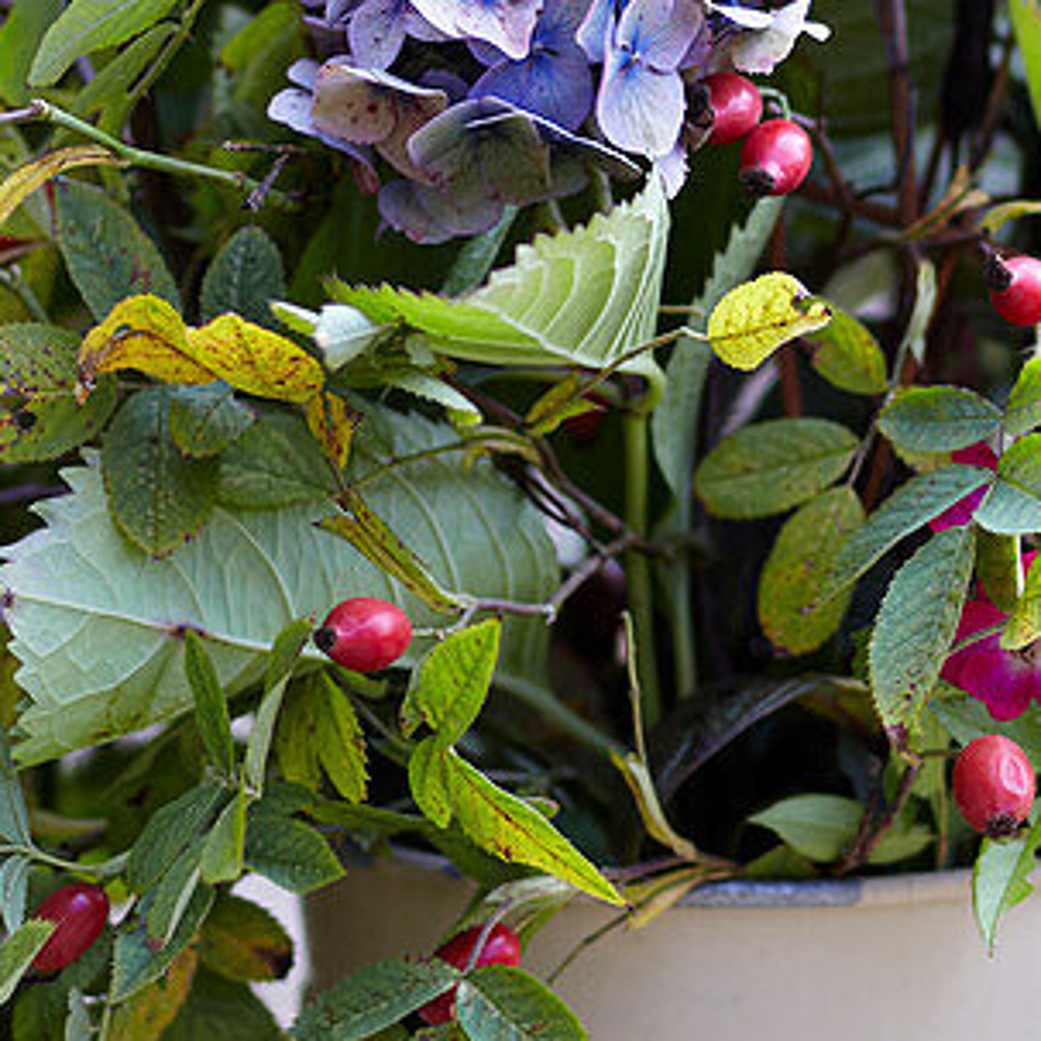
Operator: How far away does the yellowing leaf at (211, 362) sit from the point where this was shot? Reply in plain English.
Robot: Estimated at 43.0 inches.
